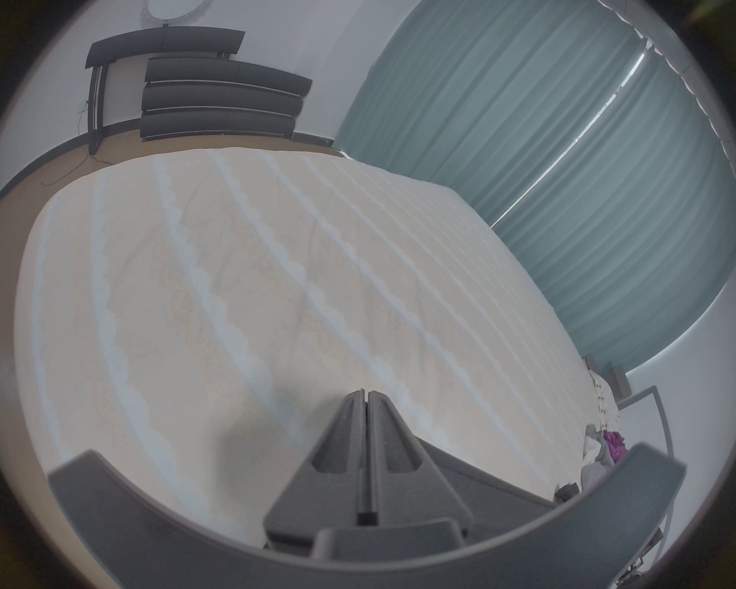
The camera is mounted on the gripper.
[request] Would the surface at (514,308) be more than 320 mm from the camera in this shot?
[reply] Yes.
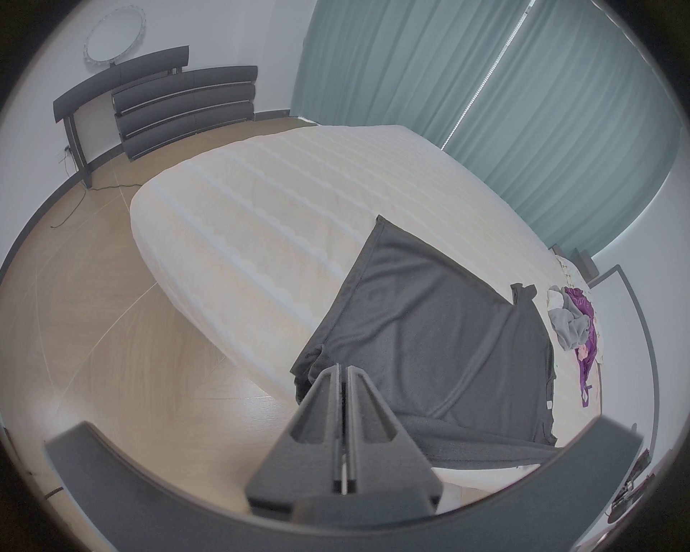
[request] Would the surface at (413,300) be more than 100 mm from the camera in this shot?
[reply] Yes.
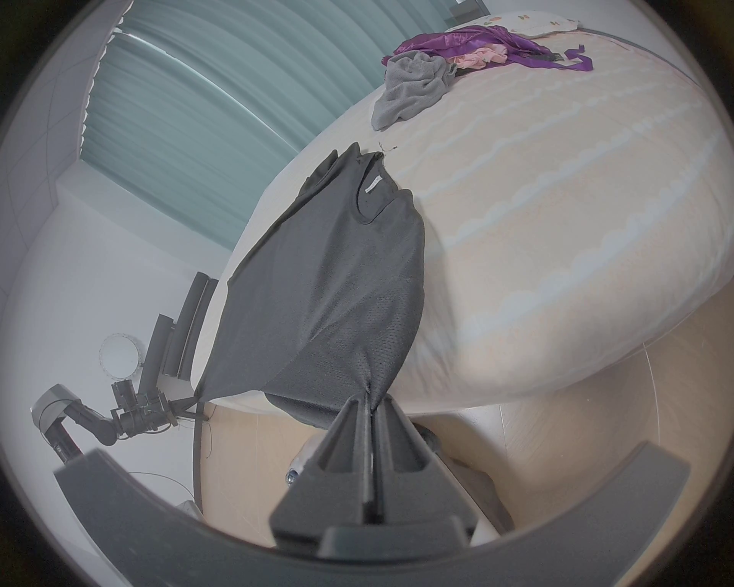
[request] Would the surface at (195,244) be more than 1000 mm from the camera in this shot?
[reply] Yes.
